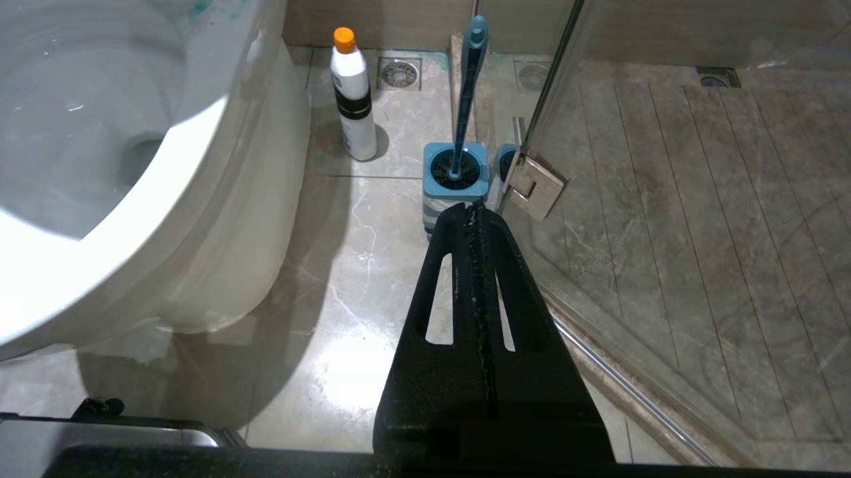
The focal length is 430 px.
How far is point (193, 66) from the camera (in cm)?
42.3
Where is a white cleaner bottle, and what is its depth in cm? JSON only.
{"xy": [350, 77], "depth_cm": 65.8}
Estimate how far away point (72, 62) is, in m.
0.519
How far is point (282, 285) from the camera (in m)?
0.723
